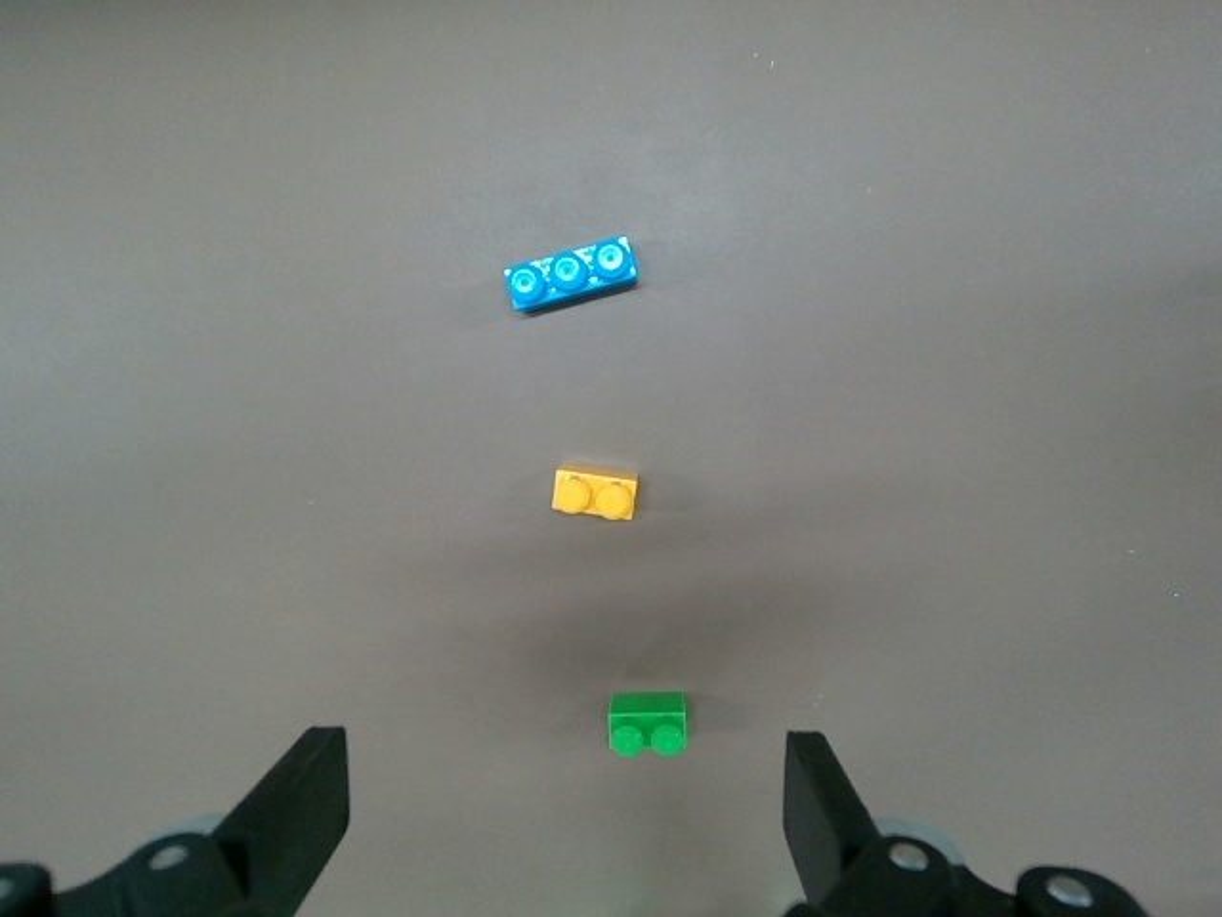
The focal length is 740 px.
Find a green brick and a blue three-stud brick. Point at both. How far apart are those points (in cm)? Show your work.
Green brick: pixel (642, 721), depth: about 59.7 cm
Blue three-stud brick: pixel (596, 268), depth: about 53.1 cm
Difference across the image: about 34.9 cm
Depth difference = 59.7 - 53.1 = 6.6 cm
Total distance = sqrt(difference across the image^2 + depth difference^2) = sqrt(34.9^2 + 6.6^2) = 35.5 cm
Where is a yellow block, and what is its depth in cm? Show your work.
Location: (596, 491)
Edge pixels: (554, 486), (635, 498)
Apparent span = sqrt((635 - 554)^2 + (498 - 486)^2) = 82 px
Real span: about 6.3 cm
Depth = focal length * real span / apparent span = 740 * 6.3 / 82 = 56.9 cm
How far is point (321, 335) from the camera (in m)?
0.589
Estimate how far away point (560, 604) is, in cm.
62.0
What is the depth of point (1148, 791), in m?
0.633
